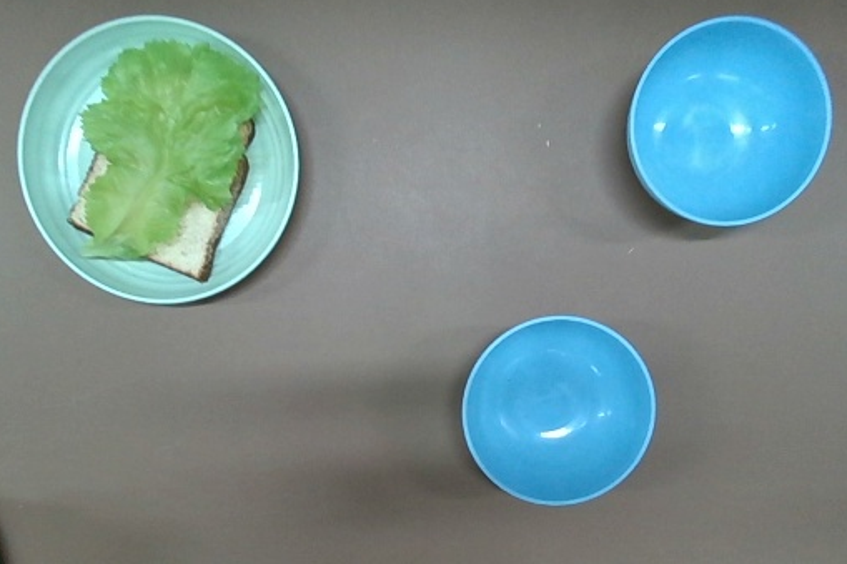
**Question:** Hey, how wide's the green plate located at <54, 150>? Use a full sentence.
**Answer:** To fit around the green plate located at <54, 150>, the fingers should spread 0.201 metres.

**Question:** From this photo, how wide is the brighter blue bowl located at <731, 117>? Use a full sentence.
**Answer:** Measured across, the brighter blue bowl located at <731, 117> comes to 0.127 metres.

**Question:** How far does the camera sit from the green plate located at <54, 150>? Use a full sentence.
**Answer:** Seen from the camera, the green plate located at <54, 150> lies at a depth of 0.468 metres.

